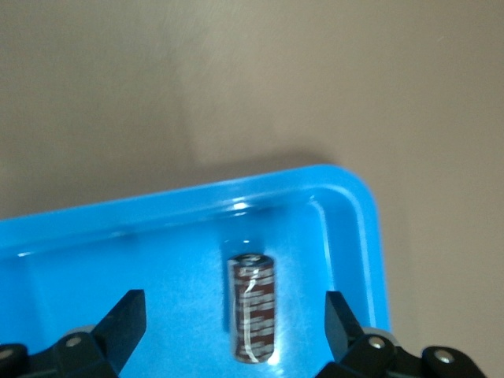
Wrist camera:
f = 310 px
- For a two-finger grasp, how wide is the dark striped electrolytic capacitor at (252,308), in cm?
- 2.8 centimeters.
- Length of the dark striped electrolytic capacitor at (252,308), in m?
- 0.066 meters.
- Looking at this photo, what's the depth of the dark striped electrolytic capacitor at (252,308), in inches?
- 7.0 inches.
